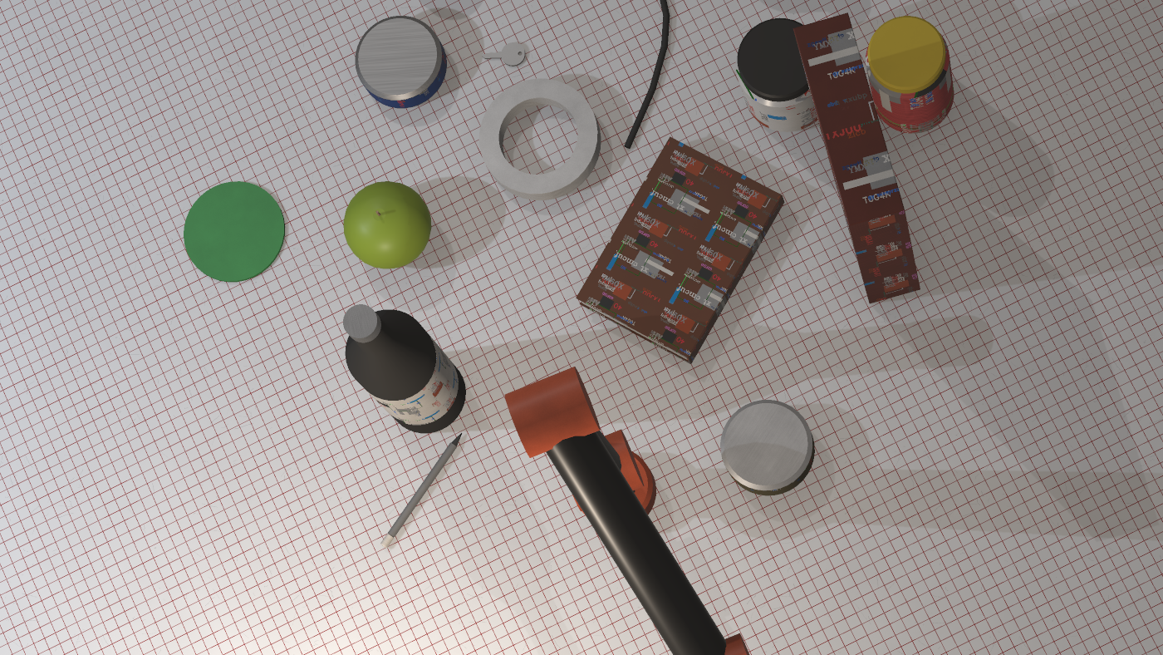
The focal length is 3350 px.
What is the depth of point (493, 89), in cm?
322.2
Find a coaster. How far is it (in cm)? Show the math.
Position in the image: (234, 231)
Edge pixels: (198, 268), (270, 195)
Size in pixels = √((270 - 198)² + (268 - 195)²) = 103 px
True size ≈ 9.8 cm
Depth = focal length × true size / size in pixels = 3350 × 9.8 / 103 = 318.7 cm
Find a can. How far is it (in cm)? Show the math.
Position in the image: (400, 61)
Edge pixels: (375, 23), (426, 100)
Size in pixels = √((426 - 375)² + (100 - 23)²) = 92 px
True size ≈ 9.0 cm
Depth = focal length × true size / size in pixels = 3350 × 9.0 / 92 = 327.7 cm
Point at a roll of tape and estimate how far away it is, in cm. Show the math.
Position in the image: (524, 100)
Edge pixels: (513, 86), (567, 193)
Size in pixels = √((567 - 513)² + (193 - 86)²) = 120 px
True size ≈ 11.9 cm
Depth = focal length × true size / size in pixels = 3350 × 11.9 / 120 = 332.2 cm
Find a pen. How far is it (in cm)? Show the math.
Position in the image: (420, 492)
Edge pixels: (383, 545), (461, 433)
Size in pixels = √((461 - 383)² + (545 - 433)²) = 136 px
True size ≈ 12.7 cm
Depth = focal length × true size / size in pixels = 3350 × 12.7 / 136 = 312.8 cm
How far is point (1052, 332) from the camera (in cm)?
308.9
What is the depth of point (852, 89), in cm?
287.3
